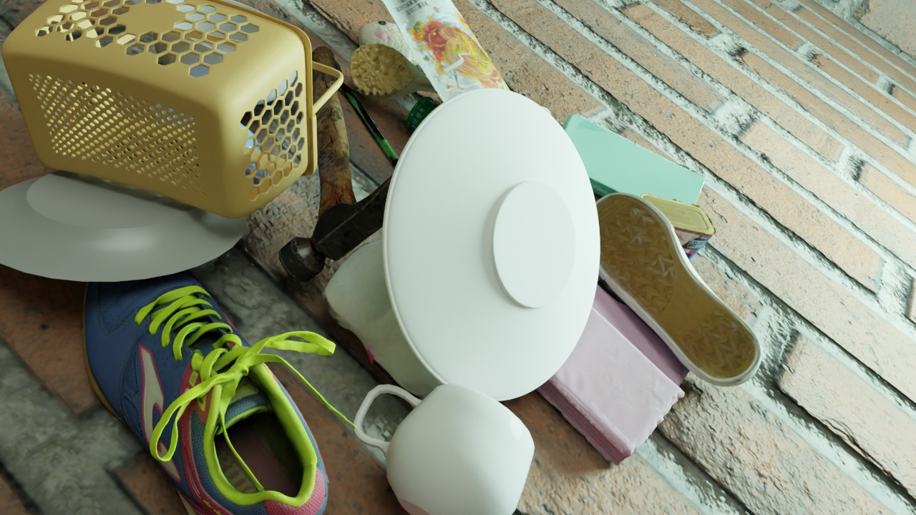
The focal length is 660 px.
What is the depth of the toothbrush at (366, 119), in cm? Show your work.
Edge pixels: (343, 84), (396, 163)
Physical size across the line of sight: about 10.3 cm
Apparent size = sqrt((396 - 343)^2 + (163 - 84)^2) = 95 px
Depth = focal length * physical size / apparent size = 660 * 10.3 / 95 = 71.6 cm
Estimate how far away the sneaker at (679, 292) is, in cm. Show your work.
Edge pixels: (597, 200), (737, 384)
Physical size across the line of sight: about 23.2 cm
Apparent size = sqrt((737 - 597)^2 + (384 - 200)^2) = 231 px
Depth = focal length * physical size / apparent size = 660 * 23.2 / 231 = 66.3 cm
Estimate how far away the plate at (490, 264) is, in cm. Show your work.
Edge pixels: (494, 89), (496, 400)
Physical size across the line of sight: about 22.5 cm
Apparent size = sqrt((496 - 494)^2 + (400 - 89)^2) = 311 px
Depth = focal length * physical size / apparent size = 660 * 22.5 / 311 = 47.7 cm
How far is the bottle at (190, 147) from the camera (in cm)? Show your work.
Edge pixels: (172, 140), (260, 140)
Physical size across the line of sight: about 7.5 cm
Apparent size = 260 - 172 = 88 px
Depth = focal length * physical size / apparent size = 660 * 7.5 / 88 = 56.2 cm
